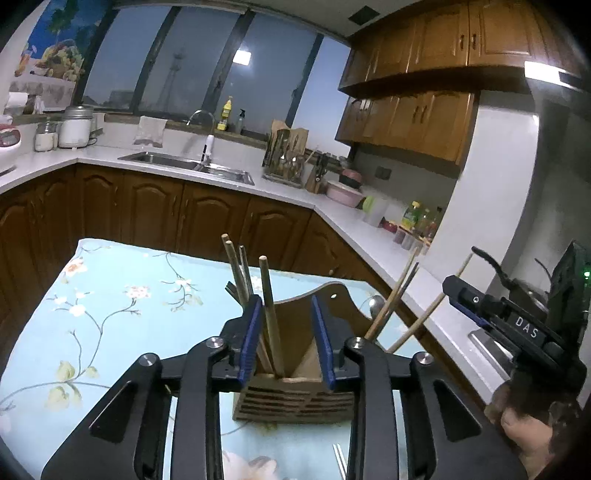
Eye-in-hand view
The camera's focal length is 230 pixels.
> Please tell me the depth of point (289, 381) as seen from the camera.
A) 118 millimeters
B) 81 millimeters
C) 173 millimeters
C)
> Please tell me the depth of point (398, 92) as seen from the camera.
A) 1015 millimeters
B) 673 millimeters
A)
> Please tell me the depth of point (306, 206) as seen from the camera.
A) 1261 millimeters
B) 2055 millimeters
A)
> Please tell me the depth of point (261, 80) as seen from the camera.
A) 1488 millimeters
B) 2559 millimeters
A)
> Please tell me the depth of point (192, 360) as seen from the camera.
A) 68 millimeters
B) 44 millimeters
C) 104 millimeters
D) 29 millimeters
A)
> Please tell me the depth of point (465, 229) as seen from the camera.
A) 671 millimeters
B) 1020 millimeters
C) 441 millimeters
A)
